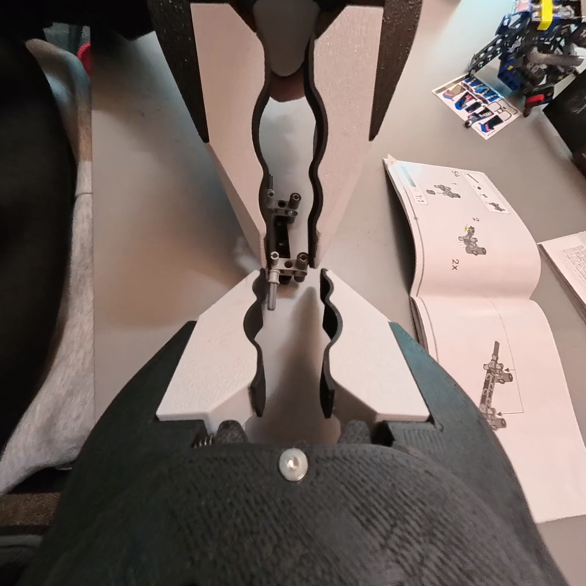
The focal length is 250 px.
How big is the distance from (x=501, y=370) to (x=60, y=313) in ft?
1.055

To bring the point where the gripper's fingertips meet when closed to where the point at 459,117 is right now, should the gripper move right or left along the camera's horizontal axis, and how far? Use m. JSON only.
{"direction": "right", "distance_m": 0.176}

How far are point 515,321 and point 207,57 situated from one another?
0.237 m

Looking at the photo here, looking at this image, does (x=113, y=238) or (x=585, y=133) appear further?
(x=585, y=133)

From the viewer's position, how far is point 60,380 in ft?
0.584

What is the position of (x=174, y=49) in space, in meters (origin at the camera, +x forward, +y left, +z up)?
(0.089, 0.043, 0.088)

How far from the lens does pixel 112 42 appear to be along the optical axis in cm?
20.8

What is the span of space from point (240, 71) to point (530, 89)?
379mm

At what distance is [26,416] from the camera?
170mm

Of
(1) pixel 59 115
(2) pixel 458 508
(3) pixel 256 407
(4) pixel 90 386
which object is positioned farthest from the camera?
(1) pixel 59 115

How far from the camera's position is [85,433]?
195 mm

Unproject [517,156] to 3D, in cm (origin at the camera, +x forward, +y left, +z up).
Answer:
(25.4, -23.1, 14.1)

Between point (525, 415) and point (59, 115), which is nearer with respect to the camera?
point (525, 415)

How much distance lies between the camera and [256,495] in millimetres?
45

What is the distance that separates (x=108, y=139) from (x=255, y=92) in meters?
0.146

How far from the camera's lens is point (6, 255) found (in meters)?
0.150

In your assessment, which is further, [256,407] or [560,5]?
[560,5]

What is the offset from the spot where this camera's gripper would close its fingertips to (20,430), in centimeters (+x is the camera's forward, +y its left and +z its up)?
(1.5, 18.5, -10.8)

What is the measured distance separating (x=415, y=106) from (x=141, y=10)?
0.812 ft

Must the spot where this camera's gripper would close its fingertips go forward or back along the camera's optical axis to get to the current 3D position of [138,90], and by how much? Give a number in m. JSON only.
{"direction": "forward", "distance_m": 0.043}

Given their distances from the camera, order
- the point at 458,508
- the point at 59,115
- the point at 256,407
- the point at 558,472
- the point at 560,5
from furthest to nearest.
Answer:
the point at 560,5, the point at 59,115, the point at 558,472, the point at 256,407, the point at 458,508

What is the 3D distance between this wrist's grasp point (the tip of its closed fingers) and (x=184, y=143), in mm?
134

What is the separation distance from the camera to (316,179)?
0.365 feet

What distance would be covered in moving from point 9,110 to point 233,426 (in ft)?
0.844

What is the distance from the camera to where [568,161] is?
26.6 cm

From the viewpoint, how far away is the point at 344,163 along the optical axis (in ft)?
0.357

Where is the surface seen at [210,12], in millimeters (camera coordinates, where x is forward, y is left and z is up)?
(85, 29, 98)
